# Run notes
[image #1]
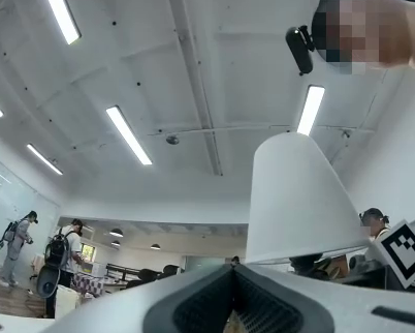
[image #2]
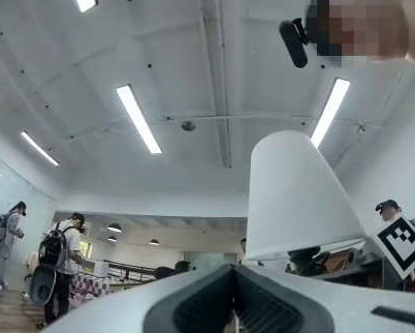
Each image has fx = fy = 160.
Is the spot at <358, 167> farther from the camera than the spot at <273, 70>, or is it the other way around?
the spot at <358, 167>
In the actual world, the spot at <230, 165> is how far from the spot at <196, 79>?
191 centimetres
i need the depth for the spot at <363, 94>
169 centimetres
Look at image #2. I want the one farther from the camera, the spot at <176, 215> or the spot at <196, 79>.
the spot at <176, 215>
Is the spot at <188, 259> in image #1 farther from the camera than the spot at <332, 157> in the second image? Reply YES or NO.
YES
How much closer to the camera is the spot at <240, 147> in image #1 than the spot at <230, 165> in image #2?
47 centimetres
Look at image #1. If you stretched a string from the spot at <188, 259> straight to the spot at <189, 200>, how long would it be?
261 centimetres
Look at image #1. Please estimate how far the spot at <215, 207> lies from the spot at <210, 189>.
45 centimetres
